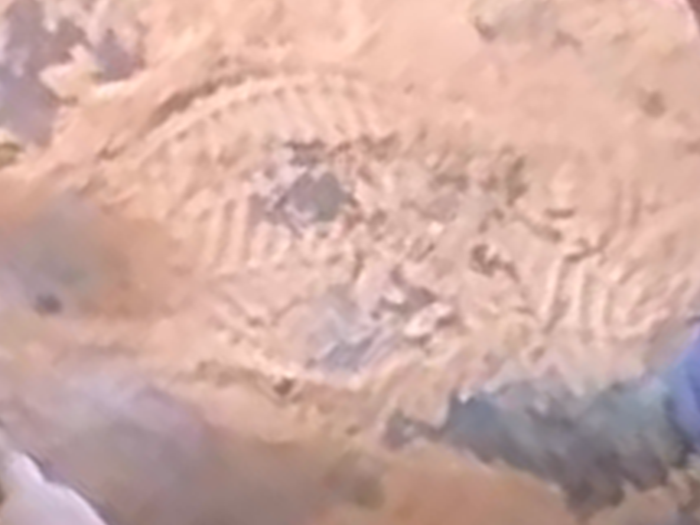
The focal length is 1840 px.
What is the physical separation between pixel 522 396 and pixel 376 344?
6.4cm

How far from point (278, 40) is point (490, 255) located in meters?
0.149

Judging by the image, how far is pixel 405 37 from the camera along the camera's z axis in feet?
2.794

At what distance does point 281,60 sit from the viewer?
0.832 meters

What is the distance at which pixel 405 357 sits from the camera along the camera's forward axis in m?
0.743

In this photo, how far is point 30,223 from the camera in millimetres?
779

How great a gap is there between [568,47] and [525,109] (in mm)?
53

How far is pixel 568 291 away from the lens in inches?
29.87

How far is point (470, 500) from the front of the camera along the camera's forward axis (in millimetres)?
703

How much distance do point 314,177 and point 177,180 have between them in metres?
0.059

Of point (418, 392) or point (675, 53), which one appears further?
point (675, 53)

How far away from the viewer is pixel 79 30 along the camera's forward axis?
853 millimetres

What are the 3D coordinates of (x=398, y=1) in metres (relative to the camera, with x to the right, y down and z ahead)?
(0.023, -0.122, 0.869)

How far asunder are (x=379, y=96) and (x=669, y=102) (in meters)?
0.134

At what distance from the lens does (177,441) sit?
2.335 feet

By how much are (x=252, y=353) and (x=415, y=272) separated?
81 mm

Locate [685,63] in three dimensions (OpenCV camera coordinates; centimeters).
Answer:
(15.3, -9.0, 84.4)

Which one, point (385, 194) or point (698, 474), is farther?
point (385, 194)

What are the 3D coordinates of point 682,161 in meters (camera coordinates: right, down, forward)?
(0.147, -0.045, 0.817)

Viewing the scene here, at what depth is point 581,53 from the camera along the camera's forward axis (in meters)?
0.862

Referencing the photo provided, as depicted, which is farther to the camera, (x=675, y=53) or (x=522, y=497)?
(x=675, y=53)
